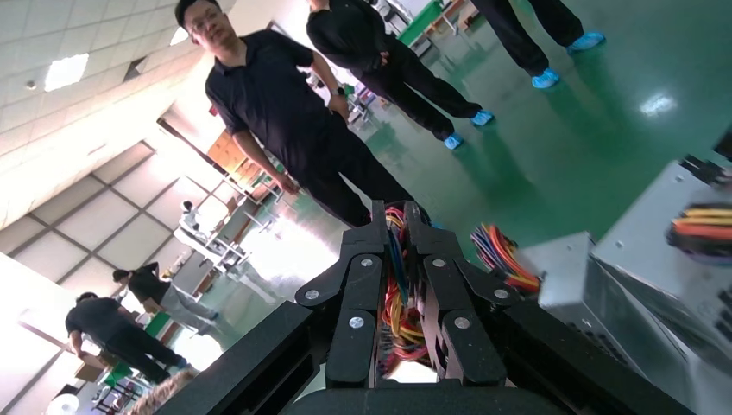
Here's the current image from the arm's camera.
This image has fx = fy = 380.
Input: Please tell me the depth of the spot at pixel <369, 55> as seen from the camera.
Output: 2.54 m
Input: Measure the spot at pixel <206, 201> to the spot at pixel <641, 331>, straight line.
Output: 9.46 m
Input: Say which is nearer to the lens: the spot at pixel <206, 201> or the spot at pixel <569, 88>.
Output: The spot at pixel <569, 88>
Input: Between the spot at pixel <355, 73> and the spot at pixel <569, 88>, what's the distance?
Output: 1.47 m
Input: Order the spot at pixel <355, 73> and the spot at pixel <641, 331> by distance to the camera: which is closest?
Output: The spot at pixel <641, 331>
